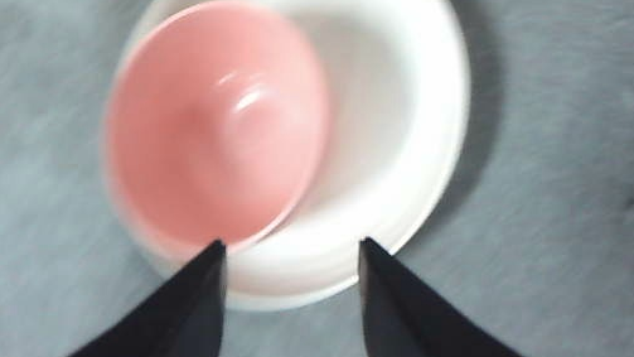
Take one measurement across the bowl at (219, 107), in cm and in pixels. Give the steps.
Real size ≈ 11.3 cm
Opposite edges: (105, 143), (327, 113)
Apparent size = √((327 - 105)² + (143 - 113)²) = 224 px
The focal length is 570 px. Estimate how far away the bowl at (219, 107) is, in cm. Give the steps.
Distance = focal length × real size / apparent size = 570 × 11.3 / 224 = 28.8 cm
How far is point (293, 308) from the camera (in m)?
0.283
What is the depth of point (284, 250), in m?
0.282
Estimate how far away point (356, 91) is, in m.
0.277
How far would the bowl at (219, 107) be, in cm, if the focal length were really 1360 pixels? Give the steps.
Distance = focal length × real size / apparent size = 1360 × 11.3 / 224 = 68.6 cm
